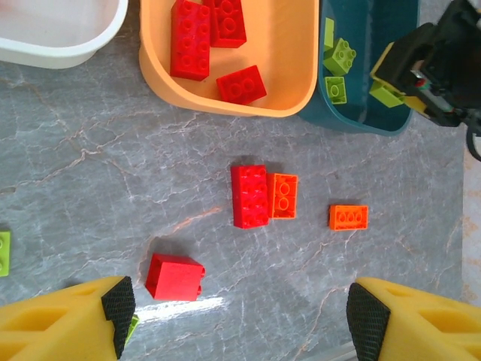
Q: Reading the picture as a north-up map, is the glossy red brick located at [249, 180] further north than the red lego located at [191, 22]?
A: No
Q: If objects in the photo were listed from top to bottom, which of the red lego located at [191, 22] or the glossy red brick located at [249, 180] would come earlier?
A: The red lego
